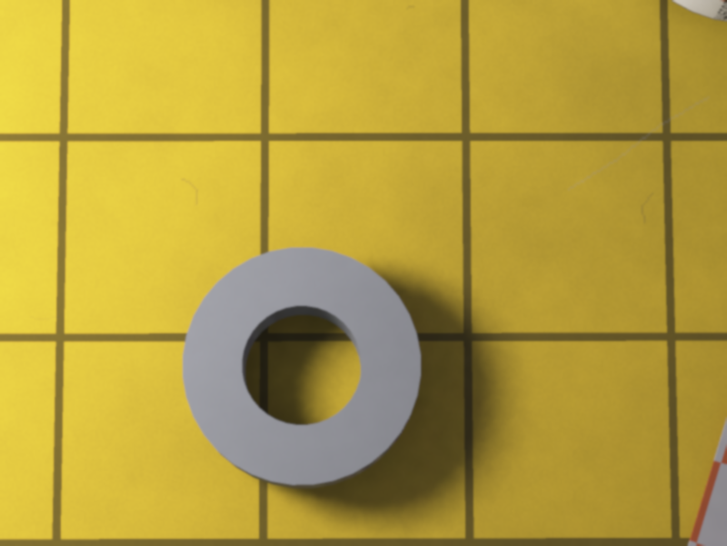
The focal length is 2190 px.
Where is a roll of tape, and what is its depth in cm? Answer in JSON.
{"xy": [273, 300], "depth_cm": 58.7}
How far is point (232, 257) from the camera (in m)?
0.607
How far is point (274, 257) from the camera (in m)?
0.588
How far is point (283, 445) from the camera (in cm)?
58.1
